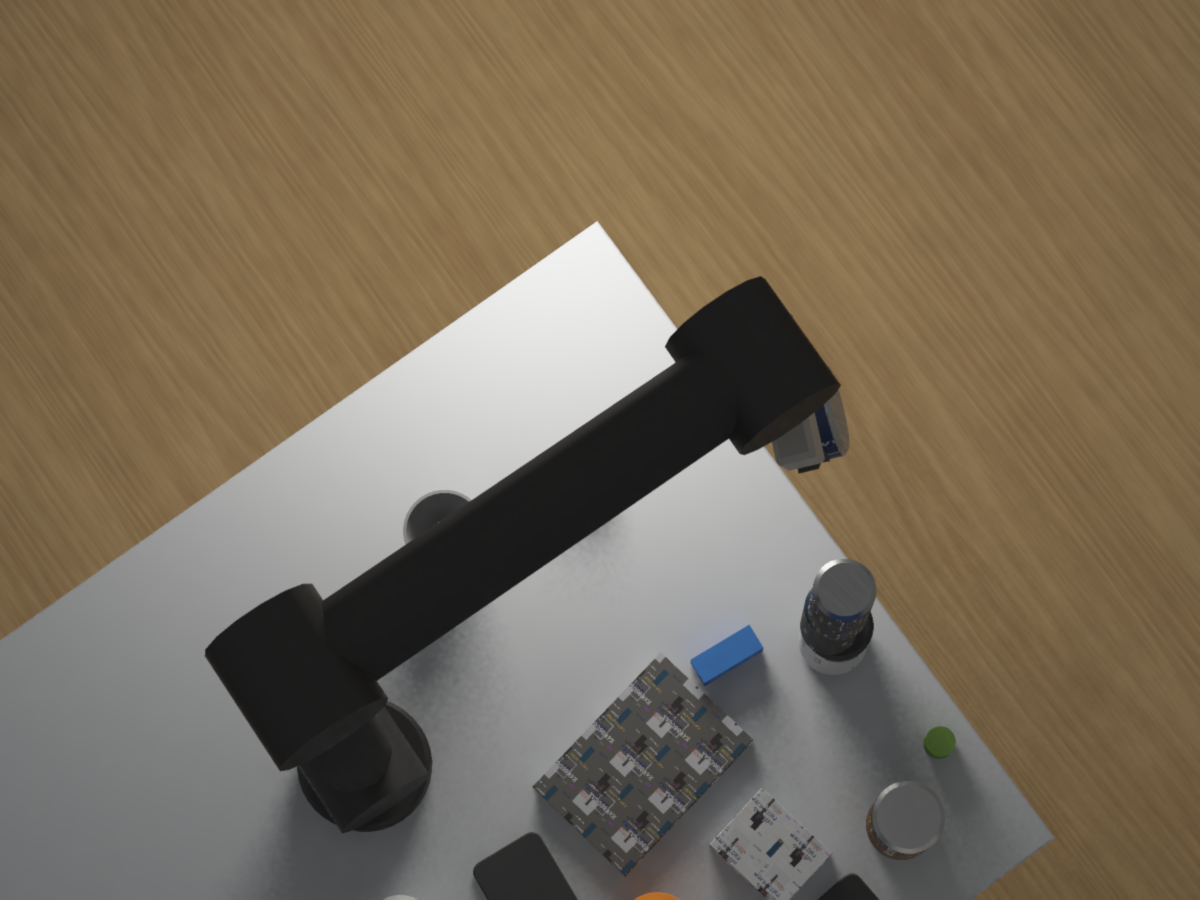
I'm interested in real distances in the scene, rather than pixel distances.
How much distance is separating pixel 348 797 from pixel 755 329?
67.7 centimetres

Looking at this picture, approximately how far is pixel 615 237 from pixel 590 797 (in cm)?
110.1

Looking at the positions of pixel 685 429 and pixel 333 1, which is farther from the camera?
pixel 333 1

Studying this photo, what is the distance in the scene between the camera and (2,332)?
3.755m

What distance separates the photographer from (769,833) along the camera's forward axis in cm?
280.4

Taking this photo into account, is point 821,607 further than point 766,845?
No

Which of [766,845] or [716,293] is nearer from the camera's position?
[766,845]

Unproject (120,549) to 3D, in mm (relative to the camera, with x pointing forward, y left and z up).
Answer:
(3698, 595, -124)

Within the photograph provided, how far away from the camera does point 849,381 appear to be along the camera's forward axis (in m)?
3.704

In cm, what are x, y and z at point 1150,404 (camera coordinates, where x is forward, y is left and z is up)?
(368.5, -68.1, 5.6)

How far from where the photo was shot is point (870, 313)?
12.203ft

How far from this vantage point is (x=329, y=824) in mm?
2848

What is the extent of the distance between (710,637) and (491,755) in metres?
0.239

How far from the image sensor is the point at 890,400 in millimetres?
3698

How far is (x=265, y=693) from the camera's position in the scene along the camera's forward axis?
2185 millimetres

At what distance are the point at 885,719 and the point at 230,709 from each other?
0.630 meters

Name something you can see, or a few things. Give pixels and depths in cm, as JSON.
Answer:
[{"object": "cylinder", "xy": [939, 742], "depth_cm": 281.4}]

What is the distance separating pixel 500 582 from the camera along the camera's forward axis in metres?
2.249
